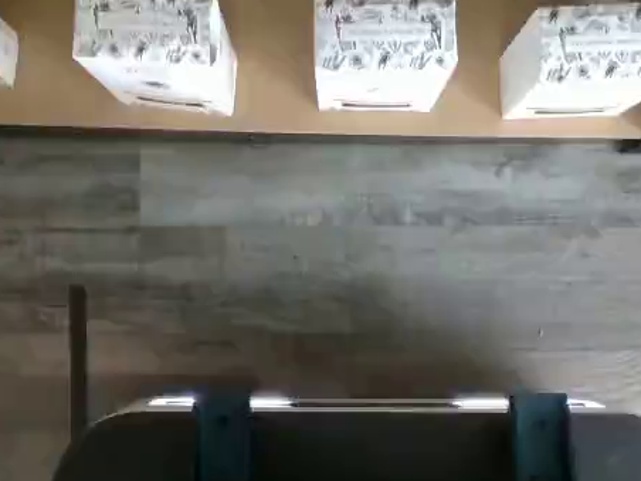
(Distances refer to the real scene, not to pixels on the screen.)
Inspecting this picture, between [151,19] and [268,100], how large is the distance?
0.21 meters

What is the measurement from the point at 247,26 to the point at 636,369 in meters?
0.58

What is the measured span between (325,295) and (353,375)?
98 millimetres

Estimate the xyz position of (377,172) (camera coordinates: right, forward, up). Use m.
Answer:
(0.067, 0.997, 0.079)

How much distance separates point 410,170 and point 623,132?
23.1 cm

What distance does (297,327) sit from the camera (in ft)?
3.24

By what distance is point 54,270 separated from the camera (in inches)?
39.27

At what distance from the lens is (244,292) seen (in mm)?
990

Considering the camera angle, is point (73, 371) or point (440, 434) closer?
point (440, 434)

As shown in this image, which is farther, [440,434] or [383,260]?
[383,260]

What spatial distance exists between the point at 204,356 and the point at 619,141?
537 mm

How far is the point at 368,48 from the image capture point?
74.6 cm

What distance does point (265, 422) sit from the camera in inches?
25.02

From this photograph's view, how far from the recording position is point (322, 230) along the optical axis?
993mm

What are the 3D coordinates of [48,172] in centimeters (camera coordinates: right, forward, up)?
(-31.8, 100.6, 7.9)

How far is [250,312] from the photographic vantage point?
98.9 cm

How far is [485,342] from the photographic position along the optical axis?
3.219 ft

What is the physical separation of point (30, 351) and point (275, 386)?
0.29 meters

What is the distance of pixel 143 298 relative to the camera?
993 millimetres

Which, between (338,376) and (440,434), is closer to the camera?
(440,434)

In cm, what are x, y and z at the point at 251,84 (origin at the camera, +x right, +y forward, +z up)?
(-7.4, 93.5, 16.8)
